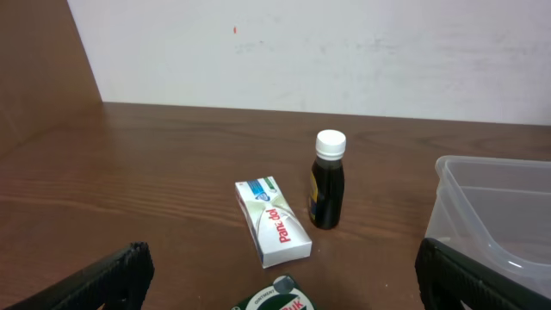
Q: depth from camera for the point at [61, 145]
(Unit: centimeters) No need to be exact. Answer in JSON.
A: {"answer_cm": 49}
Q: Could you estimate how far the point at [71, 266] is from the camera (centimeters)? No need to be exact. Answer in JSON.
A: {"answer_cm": 28}
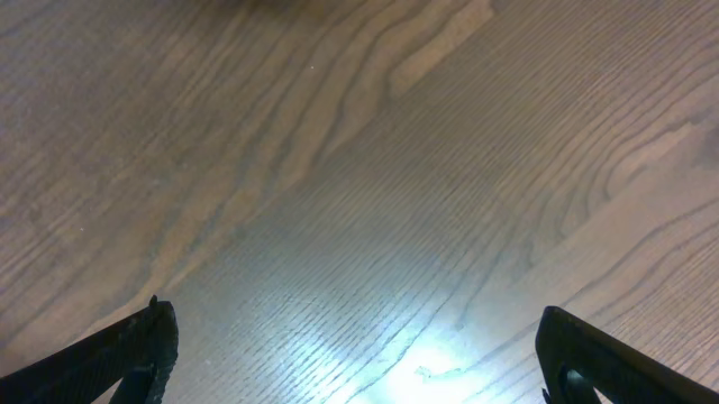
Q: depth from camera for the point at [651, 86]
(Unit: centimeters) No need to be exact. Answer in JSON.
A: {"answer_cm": 29}
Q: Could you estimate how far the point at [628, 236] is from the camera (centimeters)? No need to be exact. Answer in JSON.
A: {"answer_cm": 30}
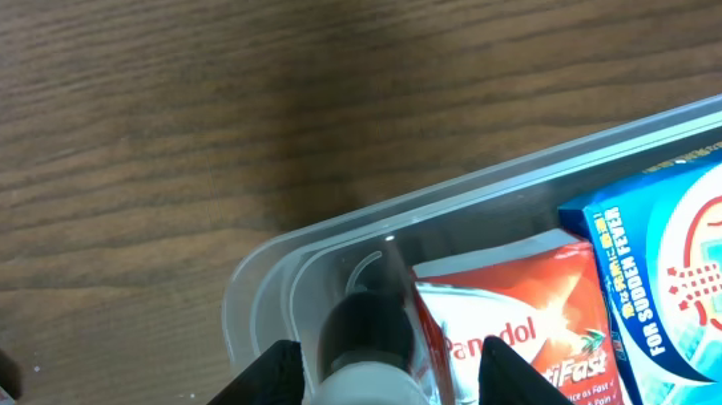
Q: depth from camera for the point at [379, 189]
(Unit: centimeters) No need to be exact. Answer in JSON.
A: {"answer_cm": 20}
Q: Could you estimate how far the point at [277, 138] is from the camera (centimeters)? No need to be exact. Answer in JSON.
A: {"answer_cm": 20}
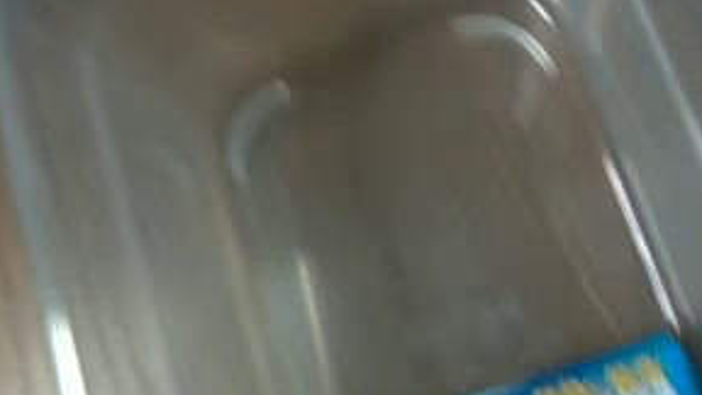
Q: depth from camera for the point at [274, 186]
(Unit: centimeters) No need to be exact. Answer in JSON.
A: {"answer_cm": 24}
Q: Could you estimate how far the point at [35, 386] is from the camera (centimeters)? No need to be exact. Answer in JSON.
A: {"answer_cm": 24}
